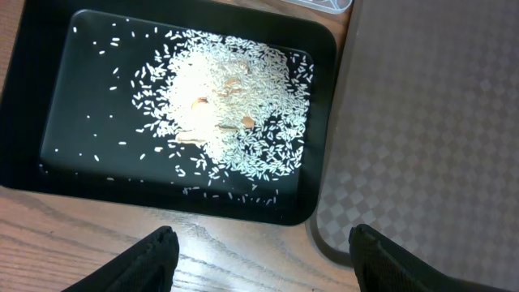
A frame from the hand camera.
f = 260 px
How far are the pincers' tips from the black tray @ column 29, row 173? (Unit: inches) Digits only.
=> 9.9
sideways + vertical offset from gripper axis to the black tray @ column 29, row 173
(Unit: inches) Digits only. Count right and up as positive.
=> (-8.2, -2.1)
